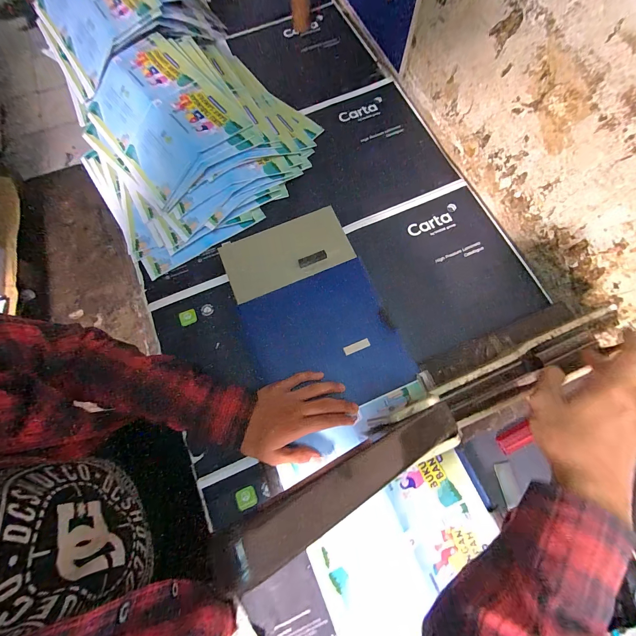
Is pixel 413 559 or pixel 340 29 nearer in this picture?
pixel 413 559

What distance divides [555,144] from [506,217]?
13.1 cm

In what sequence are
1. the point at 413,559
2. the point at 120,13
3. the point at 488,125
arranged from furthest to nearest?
the point at 120,13 > the point at 488,125 > the point at 413,559

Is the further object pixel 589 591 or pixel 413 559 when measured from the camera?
pixel 413 559

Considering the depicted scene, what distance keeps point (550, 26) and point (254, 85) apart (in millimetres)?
502

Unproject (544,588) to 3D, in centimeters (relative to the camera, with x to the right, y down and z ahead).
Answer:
(14.0, 16.7, 18.3)

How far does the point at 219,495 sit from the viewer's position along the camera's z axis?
0.41 meters

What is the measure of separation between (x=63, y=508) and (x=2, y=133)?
2.33 meters

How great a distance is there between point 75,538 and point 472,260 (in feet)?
2.00

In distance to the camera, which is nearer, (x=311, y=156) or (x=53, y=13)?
(x=311, y=156)

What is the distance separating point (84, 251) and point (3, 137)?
2.768ft

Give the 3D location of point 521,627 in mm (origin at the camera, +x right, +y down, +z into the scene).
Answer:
(121, 184, 177)

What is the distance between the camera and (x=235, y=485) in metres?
0.41

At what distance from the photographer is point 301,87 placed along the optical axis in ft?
2.57

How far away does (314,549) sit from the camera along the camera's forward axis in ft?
1.18

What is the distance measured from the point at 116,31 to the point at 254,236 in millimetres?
502

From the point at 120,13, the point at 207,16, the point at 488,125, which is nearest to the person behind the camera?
the point at 488,125

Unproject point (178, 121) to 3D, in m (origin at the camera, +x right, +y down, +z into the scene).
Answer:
(-0.239, -0.337, 0.512)

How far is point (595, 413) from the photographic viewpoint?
0.738ft

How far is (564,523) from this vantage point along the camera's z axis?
195 mm

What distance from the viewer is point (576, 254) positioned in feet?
1.41

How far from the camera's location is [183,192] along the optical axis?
0.50 metres

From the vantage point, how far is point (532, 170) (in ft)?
1.47
